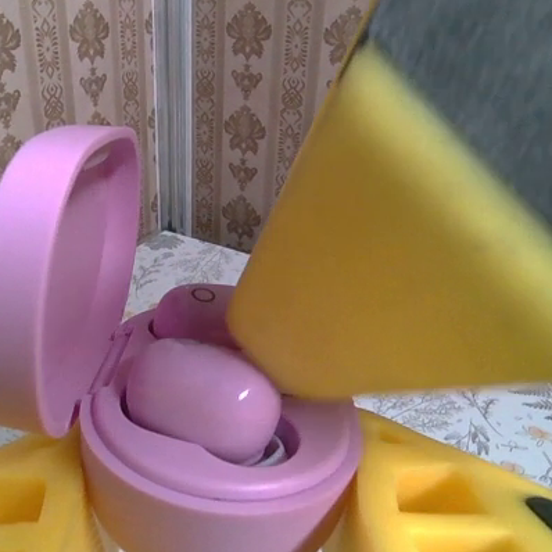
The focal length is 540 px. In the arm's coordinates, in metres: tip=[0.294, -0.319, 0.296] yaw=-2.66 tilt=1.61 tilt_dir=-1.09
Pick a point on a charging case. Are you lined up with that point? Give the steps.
Charging case: pixel (175, 494)
Going straight down, the gripper lands at: (217, 442)
Offset right in the picture: about -0.005 m
Offset up in the picture: about -0.028 m
Picture right, in the arm's axes = (cos(yaw), sin(yaw)) = (cos(-2.66), sin(-2.66)) = (-0.886, -0.463)
Picture up, in the arm's axes = (-sin(yaw), cos(yaw)) = (0.463, -0.886)
Move = offset right * picture right + offset up * picture up = -0.005 * (-0.886, -0.463) + (-0.028) * (0.463, -0.886) = (-0.009, 0.027) m
New position = tip + move = (0.294, -0.319) + (-0.009, 0.027) = (0.285, -0.292) m
Distance to move = sqrt((-0.009)^2 + 0.027^2) = 0.028 m
Lined up (within 0.02 m)? 0.028 >= 0.02, so no
